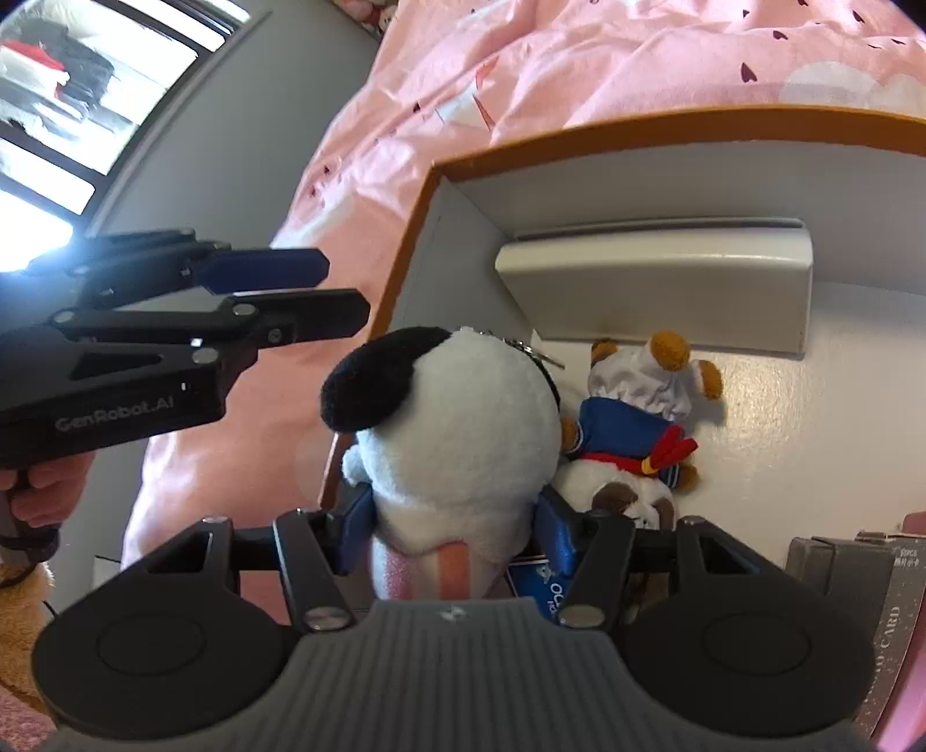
Which side is the black ear on compared to the grey block at pixel (659, 290) in the image, right or left?
Answer:
left
The black ear is the target. Does the grey block at pixel (659, 290) need to go farther from the camera or closer to it to reach it? Answer with one word.
Answer:
closer
Based on the image, is the black ear more than 3 cm across? True or false?
Answer:
false
